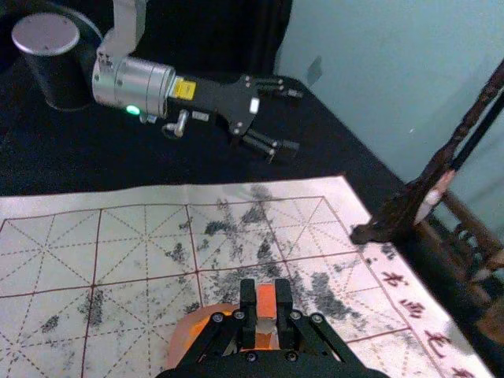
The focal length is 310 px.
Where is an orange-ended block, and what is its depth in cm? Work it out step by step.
Location: (266, 299)
Opposite edges: (266, 283), (266, 317)
Apparent size = 317 - 283 = 34 px
Physical size ~ 1.6 cm
Depth = focal length * physical size / apparent size = 310 * 1.6 / 34 = 14.6 cm
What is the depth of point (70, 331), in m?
0.258
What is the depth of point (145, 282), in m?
0.304
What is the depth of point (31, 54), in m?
0.284
